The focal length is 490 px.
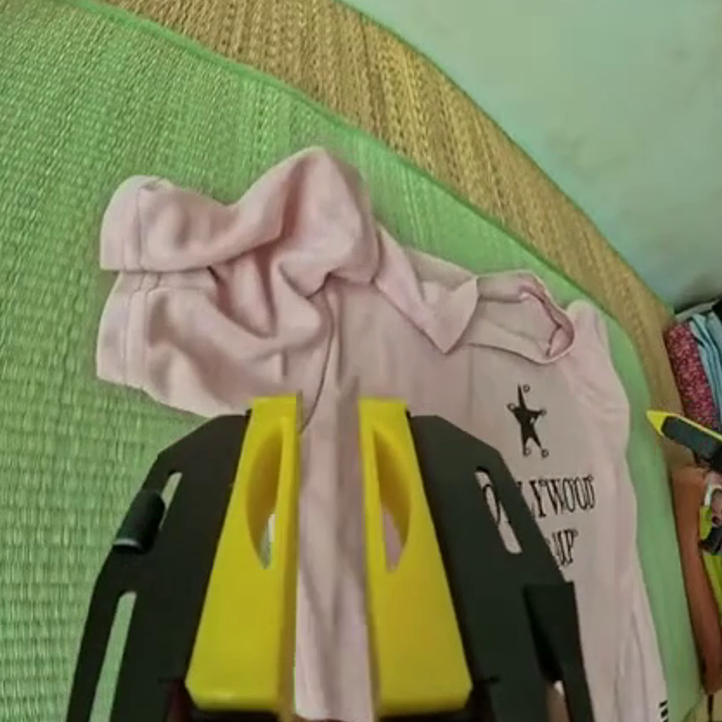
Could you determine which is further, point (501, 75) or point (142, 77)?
point (501, 75)

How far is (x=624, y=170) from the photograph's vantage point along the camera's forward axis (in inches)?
44.49

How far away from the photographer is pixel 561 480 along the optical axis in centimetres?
57.2

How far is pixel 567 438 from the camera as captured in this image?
62.1cm

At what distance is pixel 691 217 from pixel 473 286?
49.67 inches

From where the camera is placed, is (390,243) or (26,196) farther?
(390,243)

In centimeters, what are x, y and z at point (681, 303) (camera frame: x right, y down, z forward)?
(133.2, -26.7, 180.6)

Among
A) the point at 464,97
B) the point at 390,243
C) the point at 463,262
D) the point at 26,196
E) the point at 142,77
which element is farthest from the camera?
the point at 464,97

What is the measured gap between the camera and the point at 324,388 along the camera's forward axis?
0.350m

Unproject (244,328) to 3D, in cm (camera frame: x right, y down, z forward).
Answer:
(-7.6, -2.2, 31.6)

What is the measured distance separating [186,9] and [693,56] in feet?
3.314

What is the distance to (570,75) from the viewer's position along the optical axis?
0.867 metres

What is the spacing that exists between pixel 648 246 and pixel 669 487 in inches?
33.26

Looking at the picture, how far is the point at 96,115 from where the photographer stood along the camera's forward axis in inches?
12.00

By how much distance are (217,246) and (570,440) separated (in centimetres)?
52.6

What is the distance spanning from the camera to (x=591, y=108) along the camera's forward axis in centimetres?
94.8

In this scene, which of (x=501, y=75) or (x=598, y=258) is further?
(x=598, y=258)

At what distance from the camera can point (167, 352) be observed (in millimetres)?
276

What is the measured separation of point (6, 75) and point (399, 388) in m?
0.394

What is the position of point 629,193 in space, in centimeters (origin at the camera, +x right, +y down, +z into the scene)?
(73.7, -47.5, 121.1)

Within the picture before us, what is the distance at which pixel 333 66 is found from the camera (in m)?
0.567

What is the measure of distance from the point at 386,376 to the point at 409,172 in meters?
0.309

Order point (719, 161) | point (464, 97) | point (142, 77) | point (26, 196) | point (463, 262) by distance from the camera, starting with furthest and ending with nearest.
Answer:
1. point (719, 161)
2. point (464, 97)
3. point (463, 262)
4. point (142, 77)
5. point (26, 196)
